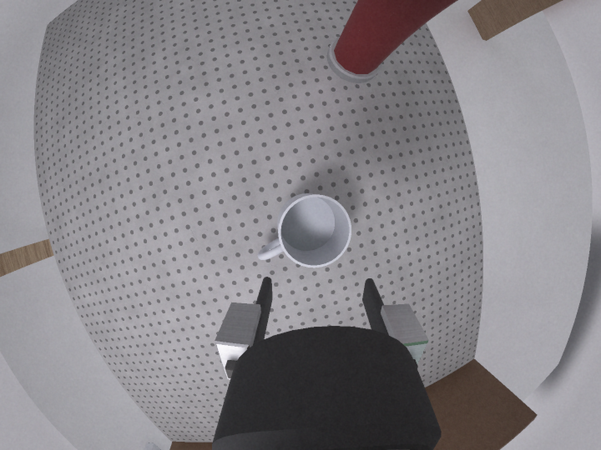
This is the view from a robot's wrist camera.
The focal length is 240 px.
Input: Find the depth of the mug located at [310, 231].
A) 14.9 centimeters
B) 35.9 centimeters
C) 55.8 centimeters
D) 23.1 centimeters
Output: B) 35.9 centimeters
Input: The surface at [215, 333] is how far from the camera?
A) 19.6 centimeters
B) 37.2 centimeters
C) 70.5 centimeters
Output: B) 37.2 centimeters
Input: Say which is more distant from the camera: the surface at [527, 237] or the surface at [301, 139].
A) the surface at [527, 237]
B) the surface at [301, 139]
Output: A) the surface at [527, 237]
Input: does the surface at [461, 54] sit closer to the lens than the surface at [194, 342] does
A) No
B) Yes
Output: A) No
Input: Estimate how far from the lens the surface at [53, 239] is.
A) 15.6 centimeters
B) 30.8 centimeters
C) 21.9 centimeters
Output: B) 30.8 centimeters
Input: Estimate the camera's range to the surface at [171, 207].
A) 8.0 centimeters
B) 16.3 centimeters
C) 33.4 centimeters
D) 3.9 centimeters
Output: C) 33.4 centimeters
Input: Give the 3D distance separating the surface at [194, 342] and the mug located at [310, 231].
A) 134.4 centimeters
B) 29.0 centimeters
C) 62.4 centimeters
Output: B) 29.0 centimeters
